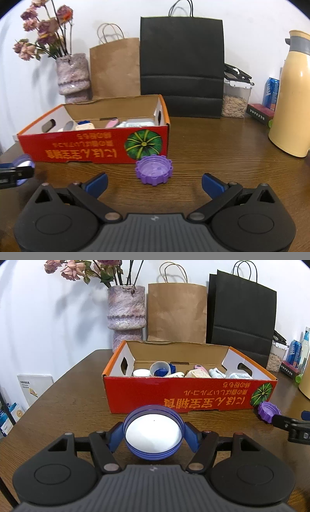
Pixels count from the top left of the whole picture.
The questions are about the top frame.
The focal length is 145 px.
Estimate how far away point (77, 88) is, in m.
0.45
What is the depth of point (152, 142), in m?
0.22
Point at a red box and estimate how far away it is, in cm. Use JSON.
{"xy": [93, 147], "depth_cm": 22.6}
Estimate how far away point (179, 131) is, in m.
0.36
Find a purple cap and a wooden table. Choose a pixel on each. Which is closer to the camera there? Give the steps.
Purple cap: at (154, 172), depth: about 19.9 cm
Wooden table: at (213, 155), depth: about 26.5 cm
Comparison: 19.9 < 26.5
Closer to the camera: purple cap
